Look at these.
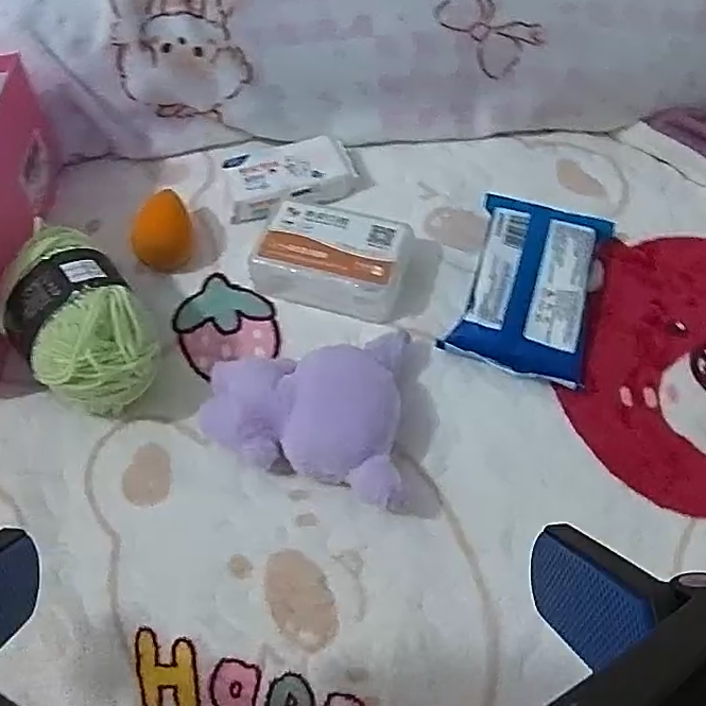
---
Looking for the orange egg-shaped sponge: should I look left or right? Left
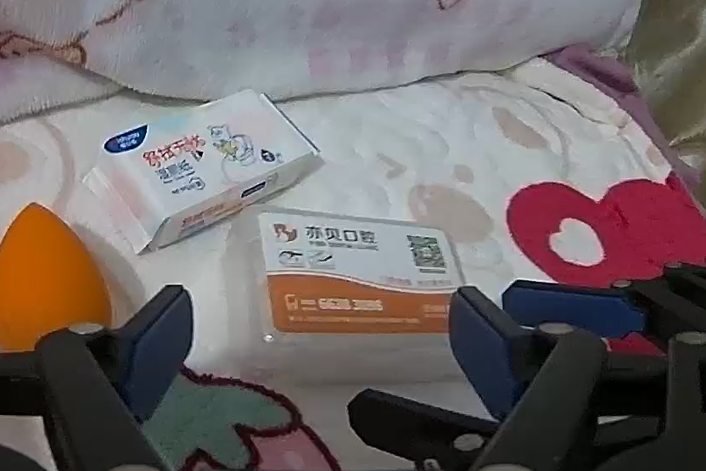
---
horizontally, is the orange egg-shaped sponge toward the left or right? Left
